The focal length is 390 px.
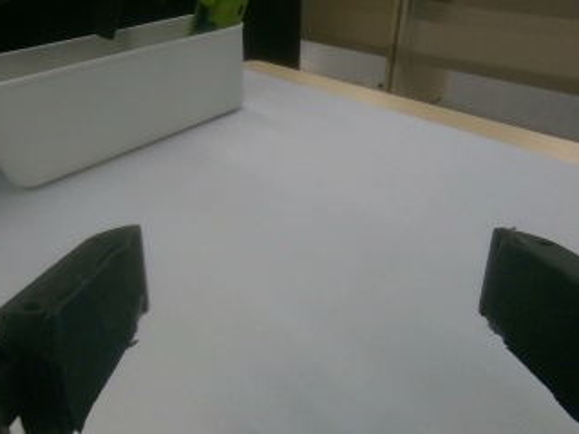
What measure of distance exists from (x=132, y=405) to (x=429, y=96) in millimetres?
2301

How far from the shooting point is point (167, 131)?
0.408 metres

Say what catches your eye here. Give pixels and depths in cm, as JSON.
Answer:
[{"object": "bin", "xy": [100, 93], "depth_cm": 34.2}]

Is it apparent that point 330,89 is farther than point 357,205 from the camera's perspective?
Yes

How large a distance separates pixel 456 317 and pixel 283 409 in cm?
11.4

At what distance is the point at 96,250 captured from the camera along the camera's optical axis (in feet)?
0.247

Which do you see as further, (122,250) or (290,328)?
(290,328)

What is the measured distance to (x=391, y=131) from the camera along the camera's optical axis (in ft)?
1.400

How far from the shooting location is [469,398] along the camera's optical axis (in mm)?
192

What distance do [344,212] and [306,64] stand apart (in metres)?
2.094

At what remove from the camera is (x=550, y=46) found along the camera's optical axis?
141.9 cm

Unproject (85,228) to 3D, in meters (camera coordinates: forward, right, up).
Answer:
(0.299, -0.158, -0.009)

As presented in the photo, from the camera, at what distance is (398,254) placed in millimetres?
273

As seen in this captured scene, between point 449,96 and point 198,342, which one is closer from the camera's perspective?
point 198,342

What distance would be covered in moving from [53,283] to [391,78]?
6.490 feet

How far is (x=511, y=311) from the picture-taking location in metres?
0.087

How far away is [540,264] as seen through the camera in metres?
0.079

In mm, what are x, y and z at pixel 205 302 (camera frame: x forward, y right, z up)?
(241, -52, -53)
